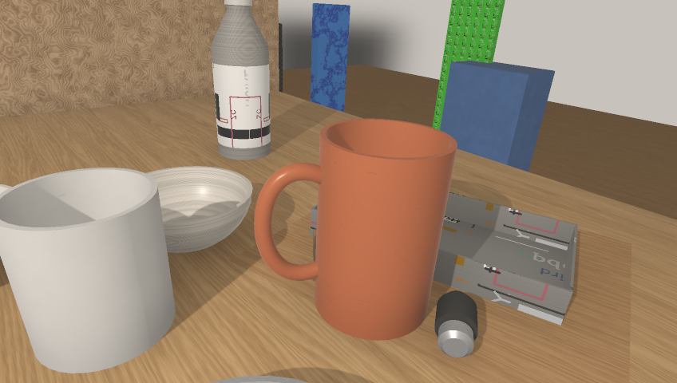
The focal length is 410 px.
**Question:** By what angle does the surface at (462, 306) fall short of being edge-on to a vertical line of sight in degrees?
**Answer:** 82 deg

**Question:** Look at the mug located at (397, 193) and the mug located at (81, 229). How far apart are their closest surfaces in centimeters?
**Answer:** 4.9cm

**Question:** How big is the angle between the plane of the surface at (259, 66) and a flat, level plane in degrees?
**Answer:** 89 deg

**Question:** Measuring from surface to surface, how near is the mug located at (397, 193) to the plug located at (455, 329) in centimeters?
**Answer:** 0.5cm

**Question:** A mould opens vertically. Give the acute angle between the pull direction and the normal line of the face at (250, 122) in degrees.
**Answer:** 90 deg

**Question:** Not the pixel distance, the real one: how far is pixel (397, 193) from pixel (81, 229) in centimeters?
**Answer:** 14.3cm

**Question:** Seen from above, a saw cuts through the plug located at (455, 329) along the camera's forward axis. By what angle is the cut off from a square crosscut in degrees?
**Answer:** 74 deg

